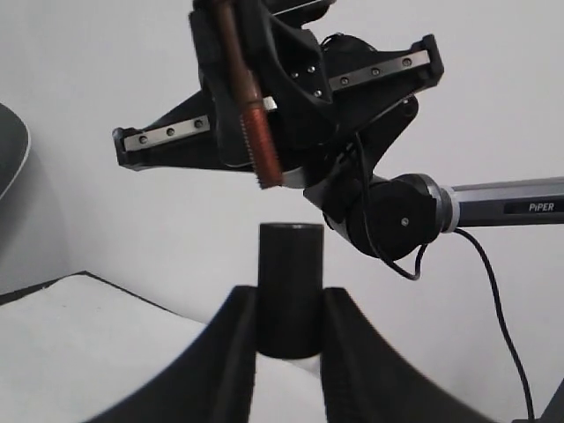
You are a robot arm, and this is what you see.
greater camera distance (the spot at pixel (361,106), the spot at pixel (285,210)) ... spot at pixel (285,210)
greater camera distance (the spot at pixel (39,241), the spot at pixel (134,355)) ... spot at pixel (39,241)
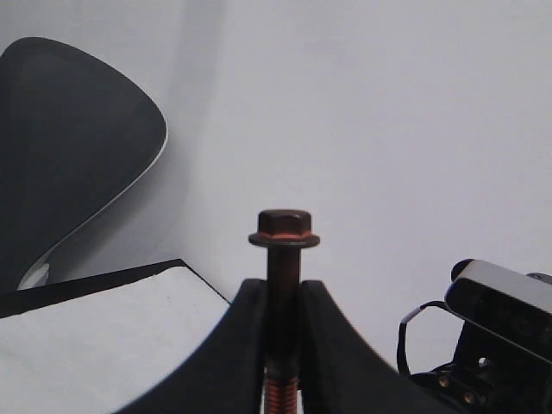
greater camera distance (the spot at pixel (300,306), the spot at pixel (200,353)) ... spot at pixel (300,306)
greater camera distance (the spot at pixel (228,331), the spot at pixel (178,197)) ... spot at pixel (178,197)
